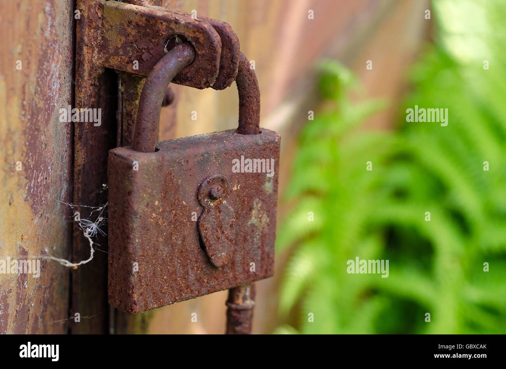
Question: Find the distance between the rusty padlock and the camera.
A) 29.2 cm B) 14.9 cm
Answer: A)

Question: Quick one: depth of the spot at pixel (6, 159)?
A) 51.8 cm B) 13.8 cm C) 7.1 cm D) 26.7 cm
Answer: D)

Question: Find the depth of the padlock shackle near (165, 79).
A) 59.3 cm B) 27.3 cm
Answer: B)

